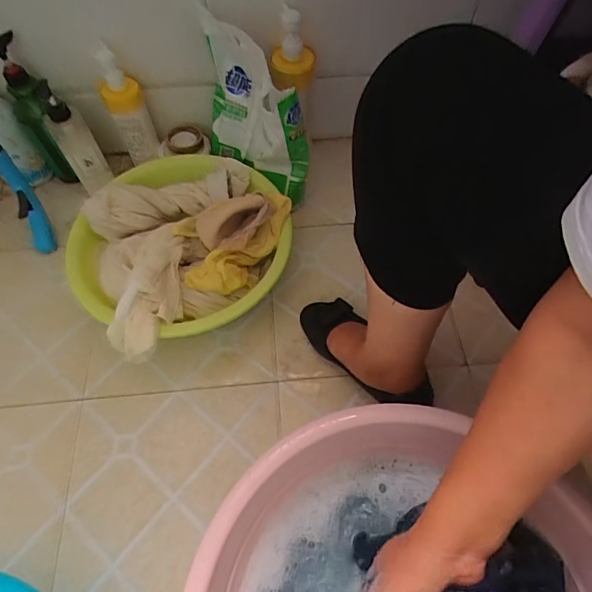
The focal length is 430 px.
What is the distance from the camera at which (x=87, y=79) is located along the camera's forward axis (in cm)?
74.7

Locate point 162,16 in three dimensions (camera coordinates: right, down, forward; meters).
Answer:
(-0.230, -0.484, 0.742)

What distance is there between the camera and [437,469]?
1.693 feet

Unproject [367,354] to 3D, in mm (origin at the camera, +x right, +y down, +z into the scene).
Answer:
(91, 74, 547)

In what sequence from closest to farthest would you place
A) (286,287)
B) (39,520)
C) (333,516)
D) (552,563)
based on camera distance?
(552,563), (333,516), (39,520), (286,287)

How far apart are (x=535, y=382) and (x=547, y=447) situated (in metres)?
0.05

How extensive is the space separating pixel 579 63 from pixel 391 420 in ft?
1.78

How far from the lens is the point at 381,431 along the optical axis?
47.4 cm

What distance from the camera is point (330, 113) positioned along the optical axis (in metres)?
0.91

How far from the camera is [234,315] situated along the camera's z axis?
62.8 centimetres

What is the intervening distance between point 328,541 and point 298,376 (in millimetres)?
245

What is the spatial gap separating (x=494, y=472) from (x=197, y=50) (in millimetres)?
781

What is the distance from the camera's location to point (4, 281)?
776 mm

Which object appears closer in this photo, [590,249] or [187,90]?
[590,249]

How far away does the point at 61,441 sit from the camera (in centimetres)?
62.6

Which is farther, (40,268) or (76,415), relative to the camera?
(40,268)

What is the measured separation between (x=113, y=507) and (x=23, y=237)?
1.790ft

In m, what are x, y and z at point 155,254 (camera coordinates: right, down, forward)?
(-0.200, -0.059, 0.613)

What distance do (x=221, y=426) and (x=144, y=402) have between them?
0.13 meters

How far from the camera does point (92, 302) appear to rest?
25.34 inches

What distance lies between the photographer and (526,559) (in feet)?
1.40

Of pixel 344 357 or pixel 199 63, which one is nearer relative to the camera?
pixel 344 357

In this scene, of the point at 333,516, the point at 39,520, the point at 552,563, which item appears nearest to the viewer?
the point at 552,563
